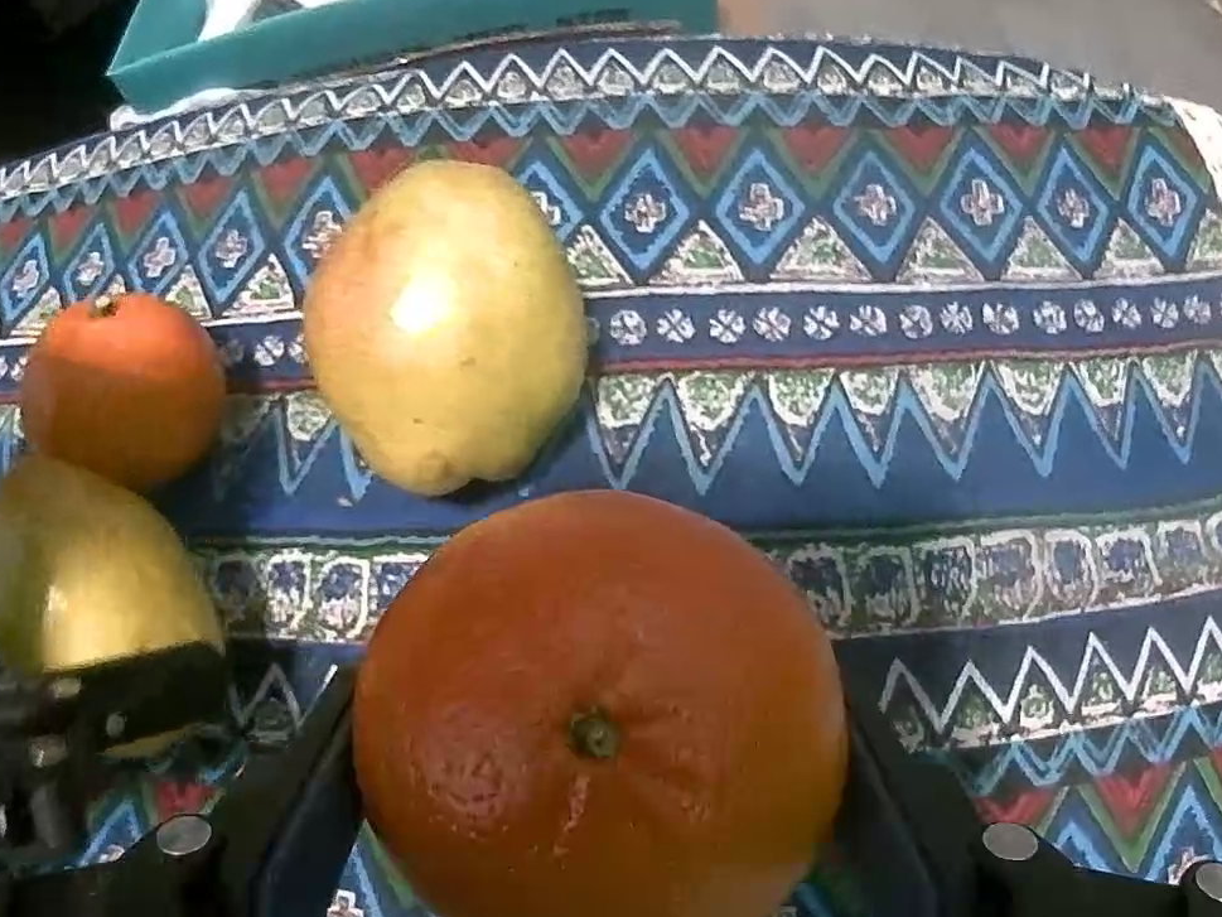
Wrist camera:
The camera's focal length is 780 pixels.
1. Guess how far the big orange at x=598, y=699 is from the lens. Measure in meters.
0.078 meters
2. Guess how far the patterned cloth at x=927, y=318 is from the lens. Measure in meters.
0.212 meters
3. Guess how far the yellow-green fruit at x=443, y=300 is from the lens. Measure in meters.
0.165 meters
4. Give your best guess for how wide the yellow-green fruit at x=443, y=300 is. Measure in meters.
0.065 meters
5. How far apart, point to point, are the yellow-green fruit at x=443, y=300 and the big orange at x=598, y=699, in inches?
4.4 inches
